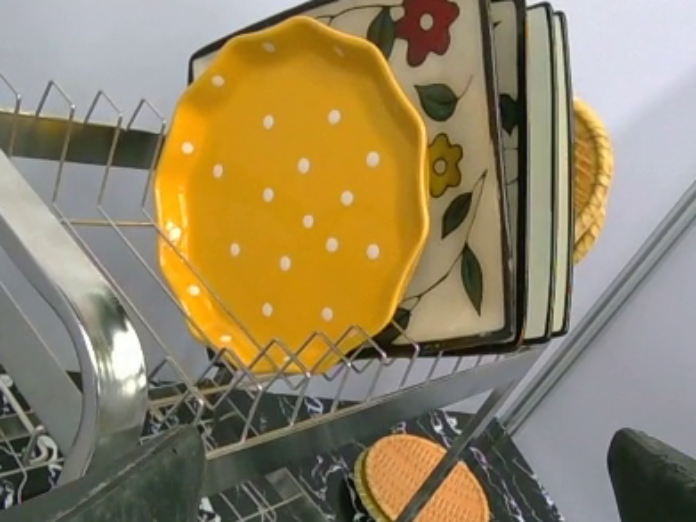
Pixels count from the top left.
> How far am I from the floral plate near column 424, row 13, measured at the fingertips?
31.8 cm
